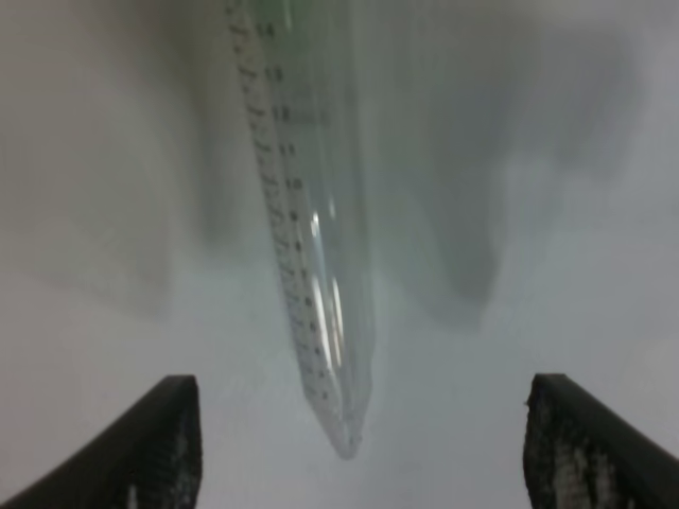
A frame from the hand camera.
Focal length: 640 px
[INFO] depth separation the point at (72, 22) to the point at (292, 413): 2 inches.
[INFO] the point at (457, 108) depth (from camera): 5 inches.
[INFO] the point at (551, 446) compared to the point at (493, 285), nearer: The point at (551, 446).
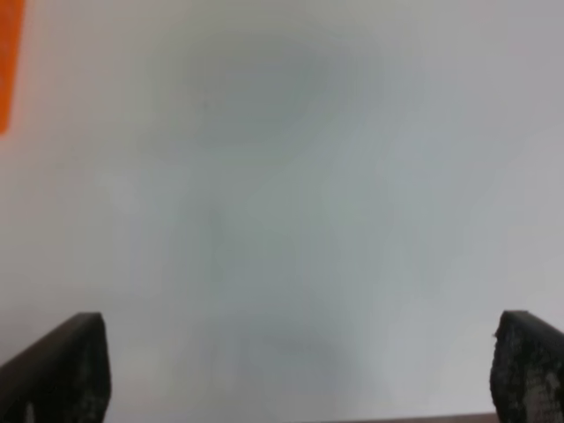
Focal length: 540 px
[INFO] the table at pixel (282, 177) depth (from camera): 16 inches.
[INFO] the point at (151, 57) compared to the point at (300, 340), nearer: The point at (300, 340).
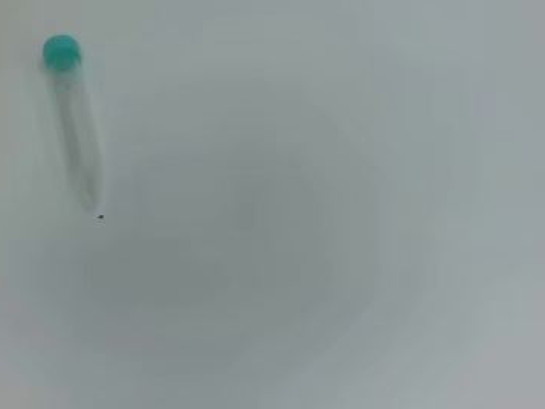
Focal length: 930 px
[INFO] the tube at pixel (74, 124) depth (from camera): 19 inches.
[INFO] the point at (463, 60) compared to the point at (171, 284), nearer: The point at (171, 284).
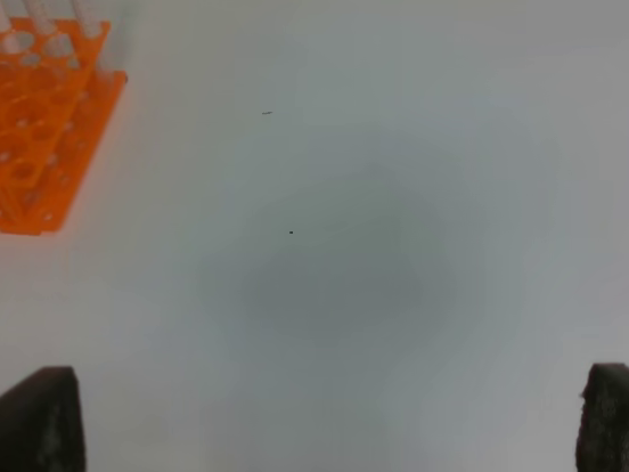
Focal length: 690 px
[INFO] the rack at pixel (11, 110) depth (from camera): 18 inches.
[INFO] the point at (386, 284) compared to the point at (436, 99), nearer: The point at (386, 284).
